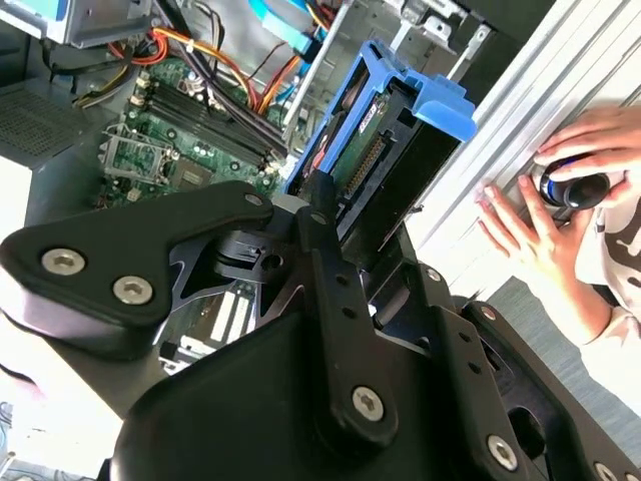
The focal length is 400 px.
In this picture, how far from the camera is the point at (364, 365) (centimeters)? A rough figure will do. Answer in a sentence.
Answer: Seen from the camera, the point at (364, 365) lies at a depth of 7 centimeters.
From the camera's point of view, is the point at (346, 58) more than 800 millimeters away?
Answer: no
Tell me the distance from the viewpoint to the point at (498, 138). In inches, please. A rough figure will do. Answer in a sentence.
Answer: In this image, the depth of the point at (498, 138) is roughly 17 inches.
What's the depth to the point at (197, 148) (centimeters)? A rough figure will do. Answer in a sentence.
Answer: From the lens, the point at (197, 148) is about 43 centimeters away.
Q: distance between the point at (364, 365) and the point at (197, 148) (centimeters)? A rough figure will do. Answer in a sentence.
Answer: The point at (197, 148) lies at a distance from the point at (364, 365) of about 40 centimeters.
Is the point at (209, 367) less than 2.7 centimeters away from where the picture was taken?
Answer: no
